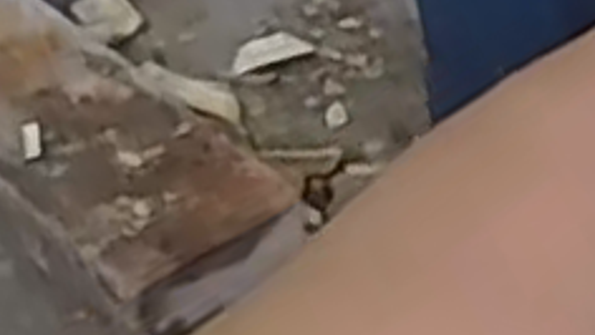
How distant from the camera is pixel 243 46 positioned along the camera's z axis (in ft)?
3.456

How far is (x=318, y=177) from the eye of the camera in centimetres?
95.4

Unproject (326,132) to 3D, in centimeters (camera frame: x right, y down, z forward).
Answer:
(1.9, -2.3, 99.8)

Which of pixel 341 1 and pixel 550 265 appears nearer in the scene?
pixel 550 265

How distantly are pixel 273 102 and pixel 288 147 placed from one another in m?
0.049

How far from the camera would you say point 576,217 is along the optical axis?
0.330 metres

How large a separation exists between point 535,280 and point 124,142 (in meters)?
0.590

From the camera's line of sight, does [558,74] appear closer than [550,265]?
No

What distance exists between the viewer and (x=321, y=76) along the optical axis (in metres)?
1.040

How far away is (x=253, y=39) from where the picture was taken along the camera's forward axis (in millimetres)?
1059

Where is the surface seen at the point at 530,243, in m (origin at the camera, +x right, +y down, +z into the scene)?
(0.049, 0.016, 0.323)

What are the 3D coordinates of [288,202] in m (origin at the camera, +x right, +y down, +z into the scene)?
(-0.005, 0.020, 0.872)

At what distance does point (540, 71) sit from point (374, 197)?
5.5 cm

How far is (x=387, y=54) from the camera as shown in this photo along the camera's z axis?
1.067 meters

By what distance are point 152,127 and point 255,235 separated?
0.095 metres

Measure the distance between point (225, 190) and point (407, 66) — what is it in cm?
24.1

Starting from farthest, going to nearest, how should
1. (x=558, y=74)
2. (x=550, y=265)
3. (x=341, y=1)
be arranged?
1. (x=341, y=1)
2. (x=558, y=74)
3. (x=550, y=265)

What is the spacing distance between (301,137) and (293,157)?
1.22 inches

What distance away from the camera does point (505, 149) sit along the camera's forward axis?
346 mm

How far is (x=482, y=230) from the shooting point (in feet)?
1.054

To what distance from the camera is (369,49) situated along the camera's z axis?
107.0 cm

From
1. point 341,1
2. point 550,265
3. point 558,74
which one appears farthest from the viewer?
point 341,1
